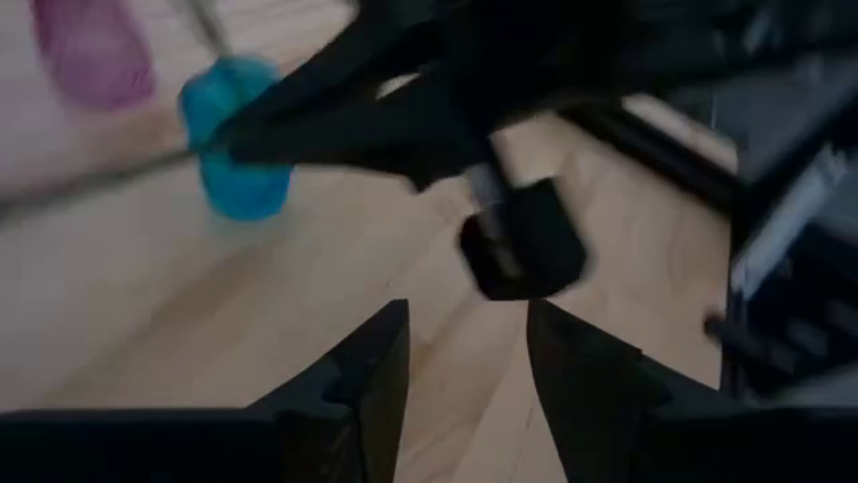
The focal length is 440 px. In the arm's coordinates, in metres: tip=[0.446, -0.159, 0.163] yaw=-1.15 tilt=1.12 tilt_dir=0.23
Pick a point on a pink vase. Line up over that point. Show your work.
Pink vase: pixel (87, 34)
Spot straight below the gripper: (340, 480)
Error right in the image ≈ -0.218 m
Error up in the image ≈ 0.241 m
Image right, in the arm's axes = (cos(yaw), sin(yaw)) = (cos(-1.15), sin(-1.15)) = (0.408, -0.913)
Image up, in the arm's axes = (-sin(yaw), cos(yaw)) = (0.913, 0.408)
Move = error right × image right + error up × image up = -0.218 × (0.408, -0.913) + 0.241 × (0.913, 0.408) = (0.131, 0.297) m
Target = tip + move = (0.446, -0.159) + (0.131, 0.297) = (0.577, 0.138) m
Distance to move = √(0.131² + 0.297²) = 0.325 m
Lined up before the move (within 0.02 m)? 0.325 ≥ 0.02, so no
